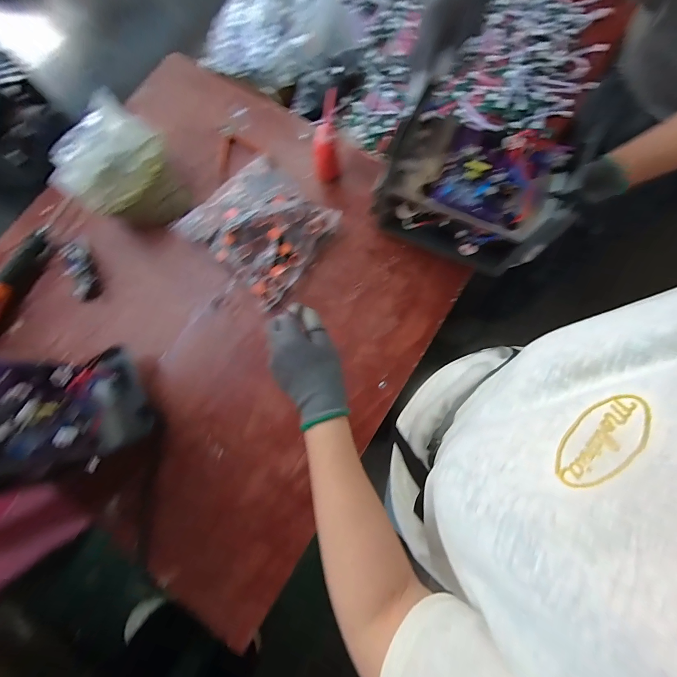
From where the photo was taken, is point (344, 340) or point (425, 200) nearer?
point (425, 200)

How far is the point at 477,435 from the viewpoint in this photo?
24.4cm

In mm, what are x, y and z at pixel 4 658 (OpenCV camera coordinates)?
(-953, 915, 942)

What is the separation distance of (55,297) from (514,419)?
29.98 inches

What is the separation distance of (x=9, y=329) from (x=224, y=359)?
40.5cm

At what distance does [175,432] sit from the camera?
1.713ft

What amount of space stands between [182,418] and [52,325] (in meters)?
0.309

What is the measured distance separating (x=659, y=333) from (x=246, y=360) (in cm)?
50.1

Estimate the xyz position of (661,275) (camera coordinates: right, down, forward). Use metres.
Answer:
(0.766, -0.150, 0.783)

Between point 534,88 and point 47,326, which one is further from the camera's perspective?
point 534,88

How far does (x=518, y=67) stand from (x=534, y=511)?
38.39 inches

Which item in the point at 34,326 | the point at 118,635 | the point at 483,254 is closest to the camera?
the point at 483,254

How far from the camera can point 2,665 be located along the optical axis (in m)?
0.926

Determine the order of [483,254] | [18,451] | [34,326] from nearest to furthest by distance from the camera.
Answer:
[18,451]
[483,254]
[34,326]

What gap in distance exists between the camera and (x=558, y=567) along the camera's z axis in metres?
0.157

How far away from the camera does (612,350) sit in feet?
0.693

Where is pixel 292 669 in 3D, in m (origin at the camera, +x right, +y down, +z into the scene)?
(-0.170, 1.218, 1.212)

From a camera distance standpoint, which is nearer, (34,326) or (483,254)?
(483,254)

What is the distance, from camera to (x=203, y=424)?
53.1 cm

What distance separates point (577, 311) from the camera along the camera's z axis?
0.919 m

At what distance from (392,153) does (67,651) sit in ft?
5.356

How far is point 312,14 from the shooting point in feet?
2.410

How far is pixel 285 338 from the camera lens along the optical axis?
36.5 centimetres
